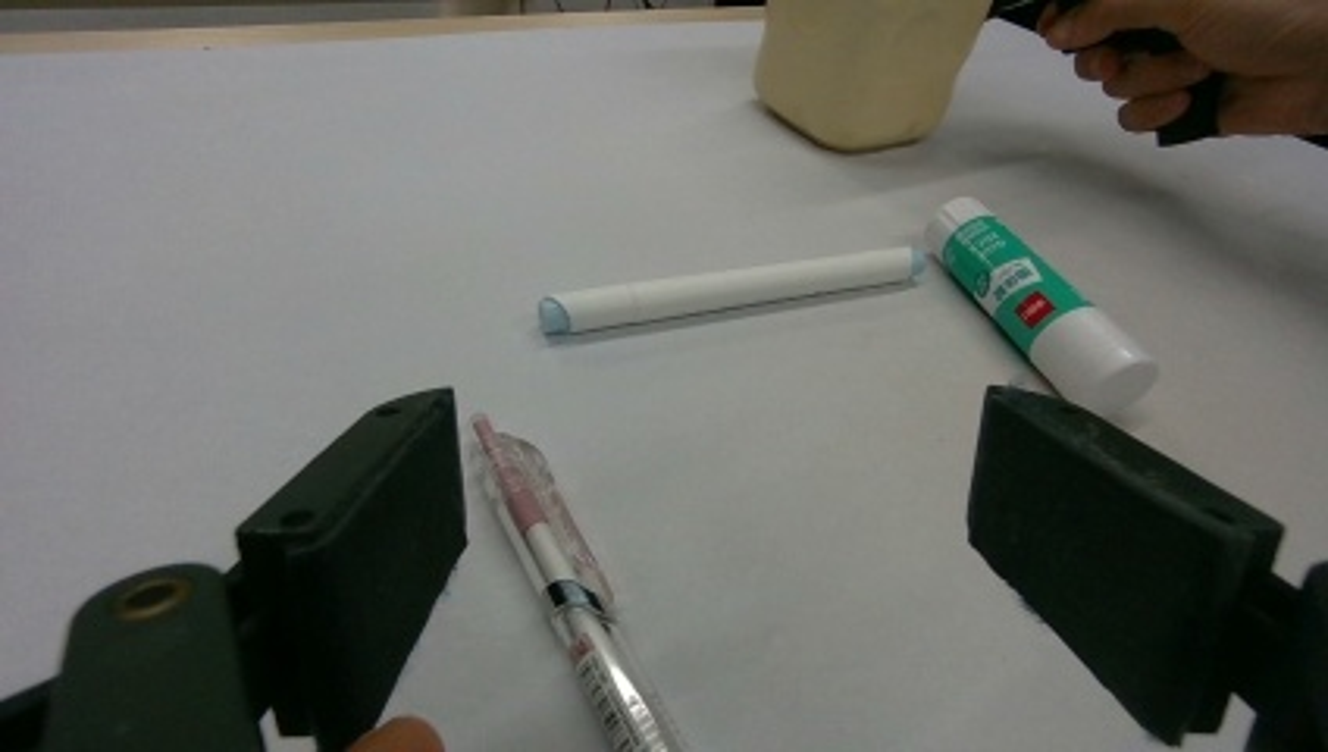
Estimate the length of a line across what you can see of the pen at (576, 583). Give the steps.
Physical size ≈ 1.1 cm
Endpoints: (548, 597), (596, 574)
Size in the image = √((596 − 548)² + (597 − 574)²) = 53 px
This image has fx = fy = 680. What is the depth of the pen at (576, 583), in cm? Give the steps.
Distance = focal length × physical size ÷ size in the image = 680 × 1.1 ÷ 53 = 14.1 cm
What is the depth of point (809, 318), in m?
0.24
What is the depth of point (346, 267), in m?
0.22
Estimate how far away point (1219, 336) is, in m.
0.26
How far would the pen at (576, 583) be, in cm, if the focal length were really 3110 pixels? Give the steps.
Distance = focal length × physical size ÷ size in the image = 3110 × 1.1 ÷ 53 = 64.5 cm
